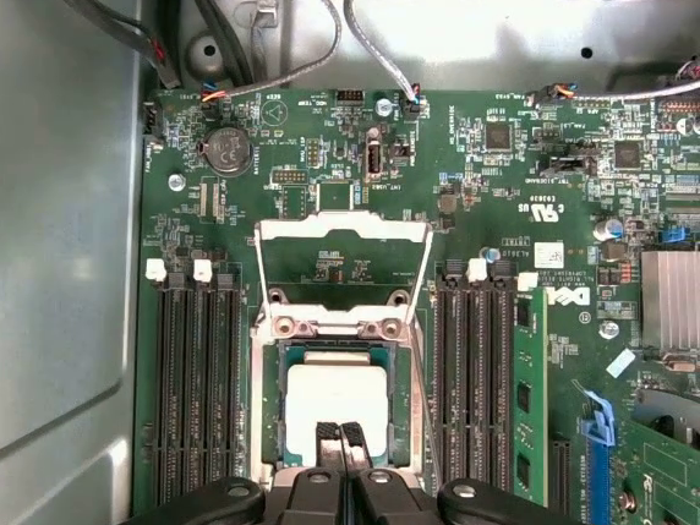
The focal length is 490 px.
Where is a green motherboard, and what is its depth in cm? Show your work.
Position in the image: (554, 193)
Edge pixels: (139, 299), (658, 316)
Apparent size = √((658 − 139)² + (316 − 299)²) = 519 px
Physical size ≈ 22.8 cm
Depth = focal length × physical size / apparent size = 490 × 22.8 / 519 = 21.5 cm
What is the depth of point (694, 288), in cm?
20.3
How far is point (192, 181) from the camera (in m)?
0.224
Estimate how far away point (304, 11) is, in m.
0.242
